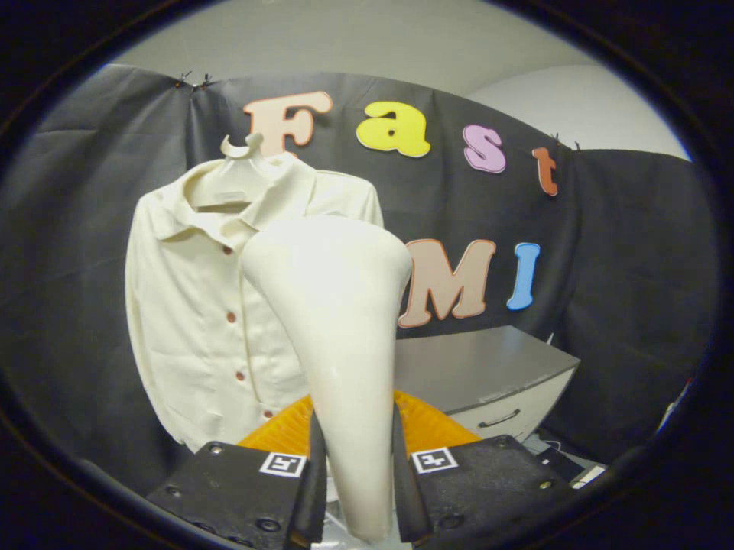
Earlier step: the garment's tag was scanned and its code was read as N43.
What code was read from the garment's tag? The code read from the tag was N43.
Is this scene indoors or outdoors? Indoors
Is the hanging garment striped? No, it's plain.
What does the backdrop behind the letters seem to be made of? It seems to be made of cloth.
Which is closer to where the photo was taken from, the grey cabinet @ (485, 374) or the shirt @ (209, 305)? The shirt.
